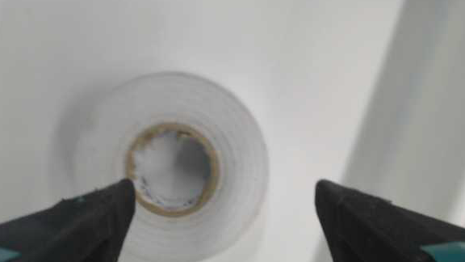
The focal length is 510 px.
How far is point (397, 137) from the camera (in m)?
0.214
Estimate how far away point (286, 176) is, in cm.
21.9
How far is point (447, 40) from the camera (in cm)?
20.3
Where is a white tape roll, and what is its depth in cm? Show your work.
Pixel: (204, 200)
Endpoints: (117, 87), (234, 241)
Size in pixels = √((234 − 117)² + (241 − 87)²) = 193 px
True size ≈ 7.4 cm
Distance from the camera = focal length × true size ÷ size in pixels = 510 × 7.4 ÷ 193 = 19.6 cm
